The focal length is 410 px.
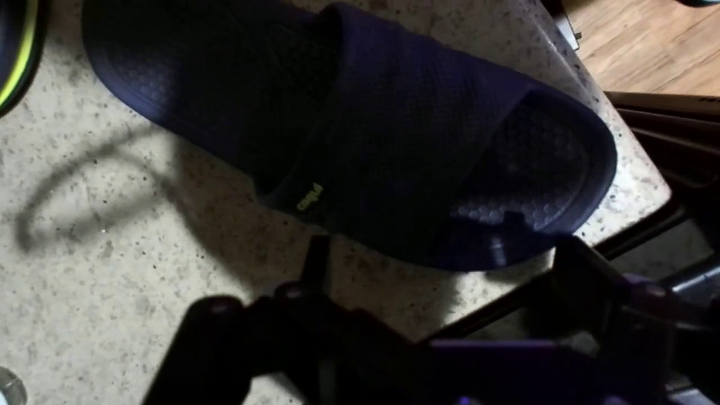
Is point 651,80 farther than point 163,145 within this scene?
Yes

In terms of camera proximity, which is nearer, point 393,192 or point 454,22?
point 393,192

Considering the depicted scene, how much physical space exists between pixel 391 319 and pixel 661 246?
0.502 ft

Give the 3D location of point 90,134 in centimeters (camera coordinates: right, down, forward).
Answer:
(-18.1, -4.6, 27.4)

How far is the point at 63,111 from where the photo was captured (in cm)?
27.4

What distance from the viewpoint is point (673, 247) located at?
208 millimetres

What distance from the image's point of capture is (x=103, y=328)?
1.046ft

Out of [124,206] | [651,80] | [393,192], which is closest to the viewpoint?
[393,192]

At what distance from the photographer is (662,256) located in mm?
210

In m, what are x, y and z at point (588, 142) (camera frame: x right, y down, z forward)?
(0.099, -0.027, 0.183)

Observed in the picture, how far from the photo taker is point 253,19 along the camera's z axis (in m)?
0.203

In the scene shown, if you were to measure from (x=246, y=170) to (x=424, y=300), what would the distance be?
0.429 feet

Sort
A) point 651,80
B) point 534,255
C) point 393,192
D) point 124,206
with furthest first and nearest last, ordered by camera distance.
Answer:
point 651,80 → point 124,206 → point 534,255 → point 393,192

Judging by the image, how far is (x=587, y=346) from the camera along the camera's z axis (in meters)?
0.231

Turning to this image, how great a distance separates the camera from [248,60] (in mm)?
210

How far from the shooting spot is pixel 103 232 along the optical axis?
29.3 cm

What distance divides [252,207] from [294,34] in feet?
0.360

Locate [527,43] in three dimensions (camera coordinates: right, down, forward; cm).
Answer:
(8.0, -7.9, 20.2)

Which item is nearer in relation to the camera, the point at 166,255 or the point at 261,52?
the point at 261,52

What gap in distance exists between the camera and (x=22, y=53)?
25.2cm

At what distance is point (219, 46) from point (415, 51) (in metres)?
0.110

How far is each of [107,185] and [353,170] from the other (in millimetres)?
205

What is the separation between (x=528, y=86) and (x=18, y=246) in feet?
1.221
